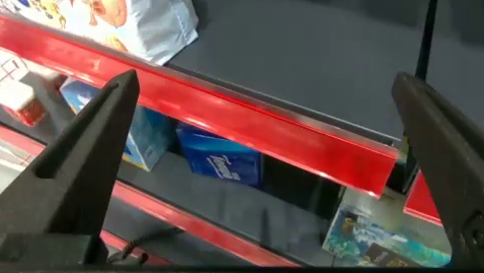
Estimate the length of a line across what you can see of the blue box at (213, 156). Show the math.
Real size: about 15.9 cm
Edge pixels: (180, 144), (262, 175)
Size in pixels = sqrt((262 - 180)^2 + (175 - 144)^2) = 88 px
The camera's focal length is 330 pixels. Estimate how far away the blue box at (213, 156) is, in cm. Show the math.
Distance = focal length * real size / size in pixels = 330 * 15.9 / 88 = 59.6 cm
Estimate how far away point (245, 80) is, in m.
0.279
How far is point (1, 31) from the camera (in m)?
0.353
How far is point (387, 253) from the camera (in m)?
0.454
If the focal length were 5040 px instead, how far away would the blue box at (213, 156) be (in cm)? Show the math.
Distance = focal length * real size / size in pixels = 5040 * 15.9 / 88 = 910.6 cm
